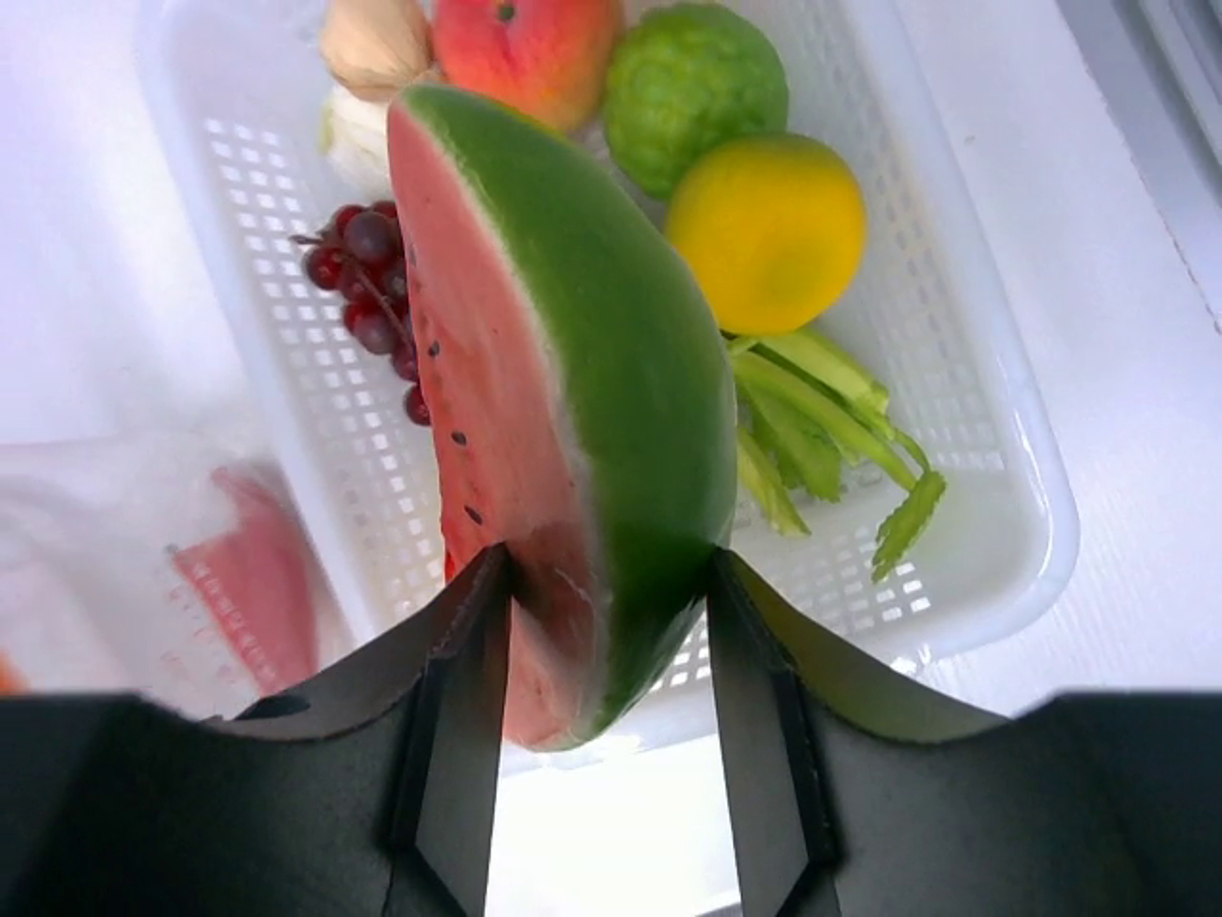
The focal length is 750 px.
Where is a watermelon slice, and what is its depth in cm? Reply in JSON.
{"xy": [573, 383], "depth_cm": 10.6}
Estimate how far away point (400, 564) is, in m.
0.32
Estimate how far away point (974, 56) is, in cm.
32.3
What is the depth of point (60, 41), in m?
0.43
